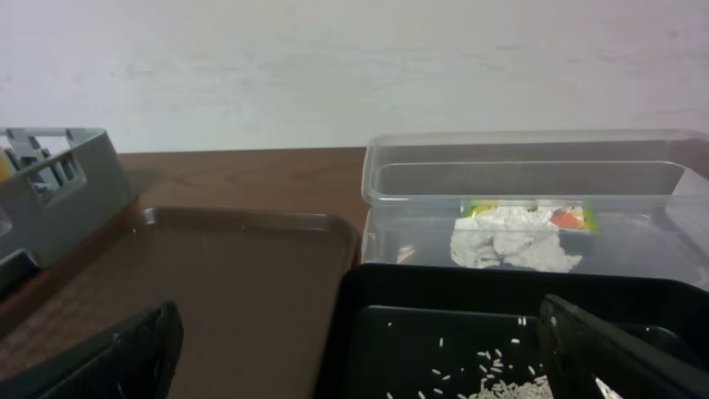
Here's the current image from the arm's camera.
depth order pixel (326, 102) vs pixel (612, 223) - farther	Pixel (326, 102)
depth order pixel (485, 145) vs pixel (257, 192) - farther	Pixel (257, 192)
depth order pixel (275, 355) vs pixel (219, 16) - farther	Pixel (219, 16)
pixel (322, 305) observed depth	32cm
